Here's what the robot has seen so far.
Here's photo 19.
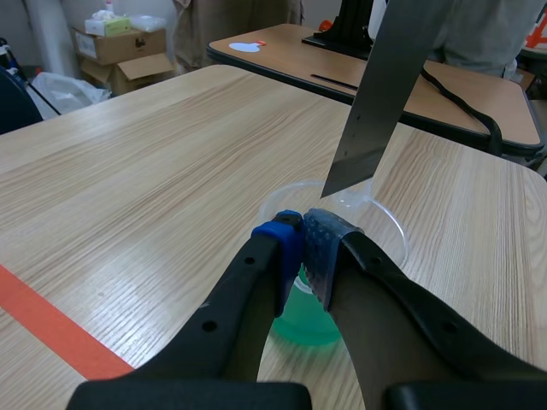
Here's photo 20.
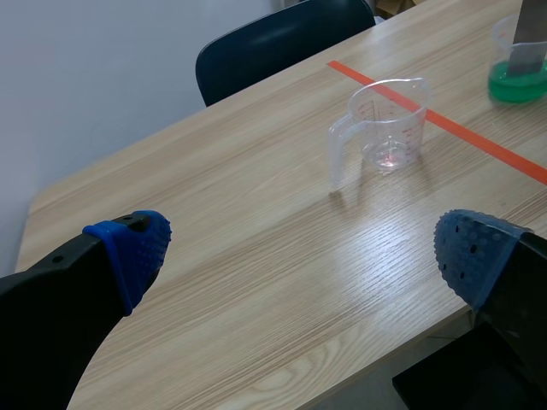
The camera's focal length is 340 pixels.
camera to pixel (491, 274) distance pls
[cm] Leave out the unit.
8.7
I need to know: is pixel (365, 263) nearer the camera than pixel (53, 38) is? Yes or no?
Yes
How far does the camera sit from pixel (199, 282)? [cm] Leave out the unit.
39.4
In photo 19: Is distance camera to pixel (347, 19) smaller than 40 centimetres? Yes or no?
No
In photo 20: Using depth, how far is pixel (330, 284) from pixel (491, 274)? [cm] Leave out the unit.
26.3
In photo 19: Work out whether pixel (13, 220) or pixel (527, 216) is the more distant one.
pixel (527, 216)
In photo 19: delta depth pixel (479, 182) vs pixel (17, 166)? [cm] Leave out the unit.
9.4
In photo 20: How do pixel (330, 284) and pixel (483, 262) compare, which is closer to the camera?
pixel (483, 262)
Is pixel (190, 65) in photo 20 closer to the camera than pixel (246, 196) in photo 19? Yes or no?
No
